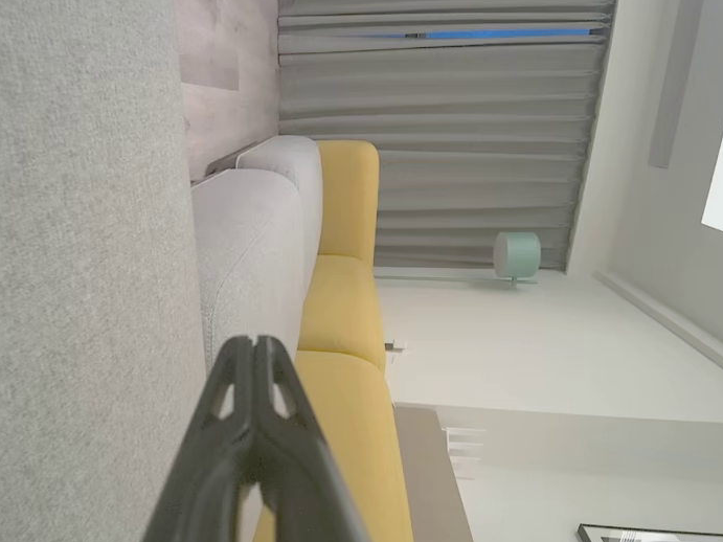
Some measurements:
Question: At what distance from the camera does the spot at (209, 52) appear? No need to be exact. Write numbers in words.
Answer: One hundred seventy-three centimetres.

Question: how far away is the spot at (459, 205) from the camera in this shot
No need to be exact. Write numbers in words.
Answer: Three hundred eighty-two centimetres.

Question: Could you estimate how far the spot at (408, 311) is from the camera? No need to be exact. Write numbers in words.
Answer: Three hundred seven centimetres.

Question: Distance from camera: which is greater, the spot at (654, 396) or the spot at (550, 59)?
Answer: The spot at (550, 59).

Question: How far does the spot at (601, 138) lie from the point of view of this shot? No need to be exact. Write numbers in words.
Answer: Three hundred sixty-eight centimetres.

